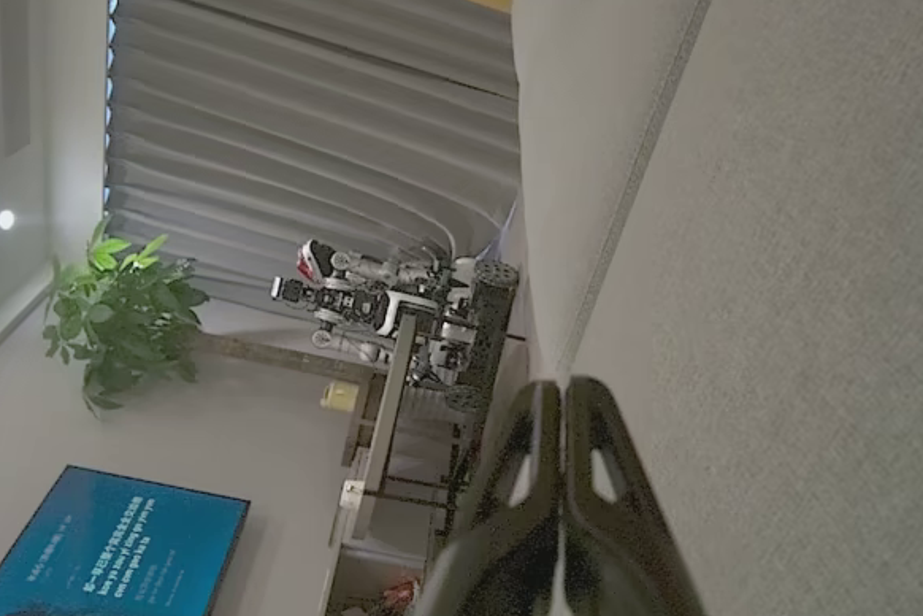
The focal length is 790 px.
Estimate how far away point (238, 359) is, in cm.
390.1
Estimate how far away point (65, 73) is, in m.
3.673
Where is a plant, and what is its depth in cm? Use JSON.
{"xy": [124, 297], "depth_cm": 376.8}
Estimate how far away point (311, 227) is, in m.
4.347
